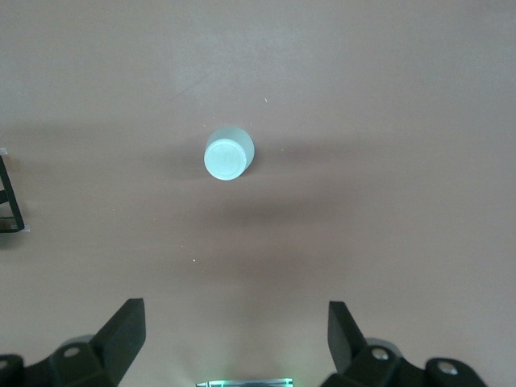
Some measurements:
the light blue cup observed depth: 41 centimeters
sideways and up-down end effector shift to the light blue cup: Left: 3 centimeters, then up: 9 centimeters
